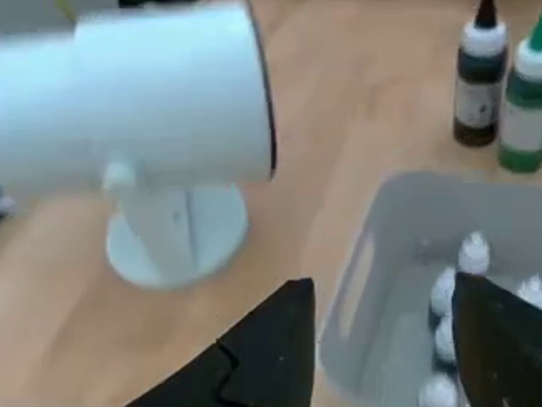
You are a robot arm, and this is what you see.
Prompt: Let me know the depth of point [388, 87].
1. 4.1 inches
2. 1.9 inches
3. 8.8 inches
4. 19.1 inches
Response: 4. 19.1 inches

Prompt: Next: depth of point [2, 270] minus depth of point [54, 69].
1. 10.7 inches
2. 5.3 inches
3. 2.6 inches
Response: 2. 5.3 inches

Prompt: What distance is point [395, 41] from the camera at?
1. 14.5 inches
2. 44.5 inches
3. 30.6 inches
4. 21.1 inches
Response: 4. 21.1 inches

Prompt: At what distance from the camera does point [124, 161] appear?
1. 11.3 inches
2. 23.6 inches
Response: 1. 11.3 inches

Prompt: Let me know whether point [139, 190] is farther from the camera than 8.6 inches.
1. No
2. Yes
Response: 2. Yes

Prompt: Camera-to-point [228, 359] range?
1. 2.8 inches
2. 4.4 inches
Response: 1. 2.8 inches

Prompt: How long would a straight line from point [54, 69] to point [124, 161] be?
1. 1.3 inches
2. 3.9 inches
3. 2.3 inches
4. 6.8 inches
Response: 3. 2.3 inches

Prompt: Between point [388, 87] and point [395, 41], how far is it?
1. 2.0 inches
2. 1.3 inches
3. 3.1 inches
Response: 3. 3.1 inches

